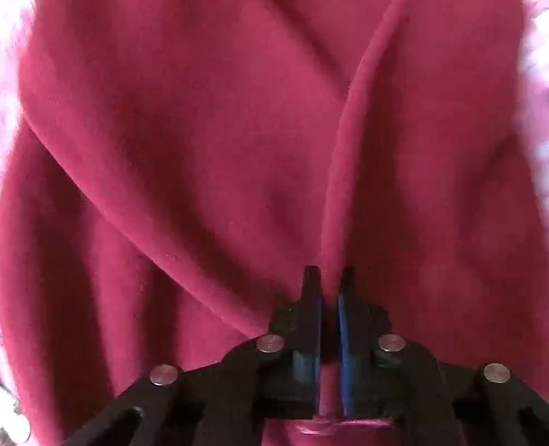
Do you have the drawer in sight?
no
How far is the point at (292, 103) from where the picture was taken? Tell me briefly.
About 141mm.
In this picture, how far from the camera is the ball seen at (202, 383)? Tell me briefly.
No ball in view, so I can't say.
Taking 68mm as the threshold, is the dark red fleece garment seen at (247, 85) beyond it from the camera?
yes
